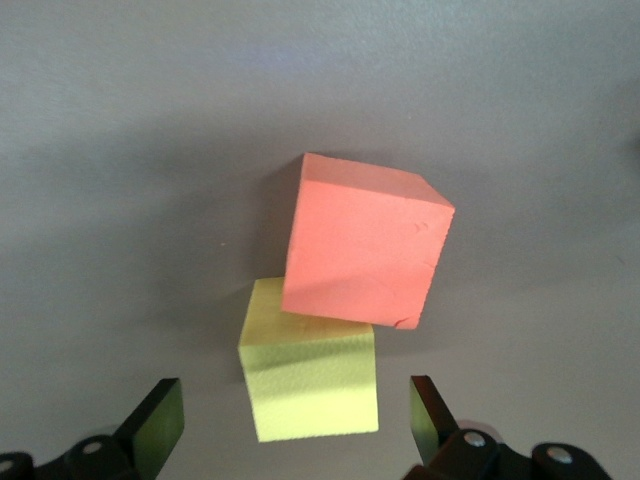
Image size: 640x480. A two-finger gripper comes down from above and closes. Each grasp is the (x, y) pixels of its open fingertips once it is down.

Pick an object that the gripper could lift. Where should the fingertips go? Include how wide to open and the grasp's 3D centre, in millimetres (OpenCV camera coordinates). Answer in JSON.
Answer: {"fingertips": [[255, 263], [438, 281]], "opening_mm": 90, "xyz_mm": [13, 15, 188]}

